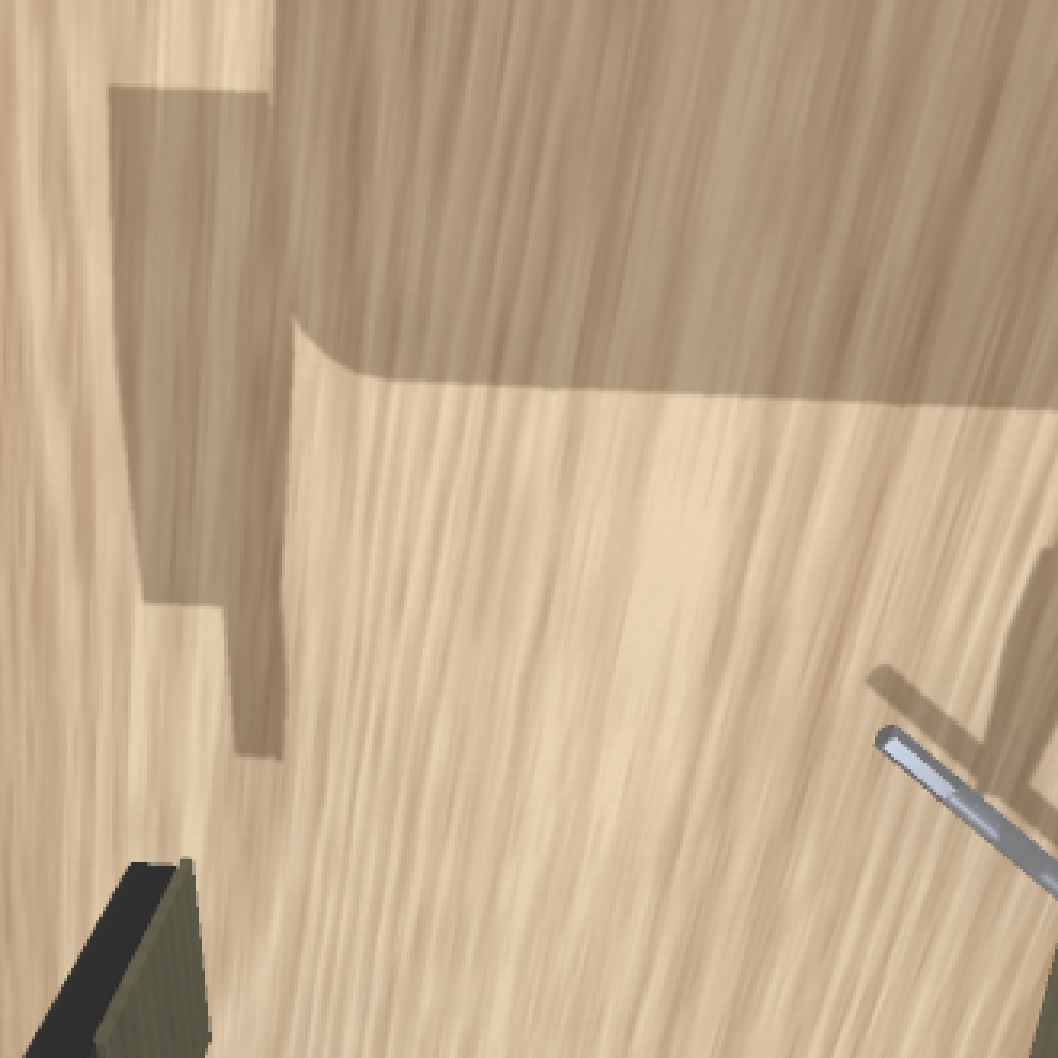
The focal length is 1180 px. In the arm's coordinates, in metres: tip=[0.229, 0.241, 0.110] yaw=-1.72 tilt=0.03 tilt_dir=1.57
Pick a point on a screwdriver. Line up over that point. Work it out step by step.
Screwdriver: pixel (1056, 880)
Going straight down, the gripper lands at: (617, 792)
Gap right in the picture ≈ 0.049 m
Gap up in the picture ≈ -0.003 m
Picture right, in the arm's axes = (cos(yaw), sin(yaw)) = (cos(-1.72), sin(-1.72)) = (-0.149, -0.989)
Picture up, in the arm's axes = (-sin(yaw), cos(yaw)) = (0.989, -0.149)
Move = gap right × picture right + gap up × picture up = 0.049 × (-0.149, -0.989) + (-0.003) × (0.989, -0.149) = (-0.010, -0.048) m
New position = tip + move = (0.229, 0.241) + (-0.010, -0.048) = (0.219, 0.193) m
Distance to move = √((-0.010)² + (-0.048)²) = 0.049 m
Lined up already (within 0.02 m)? 0.049 ≥ 0.02, so no
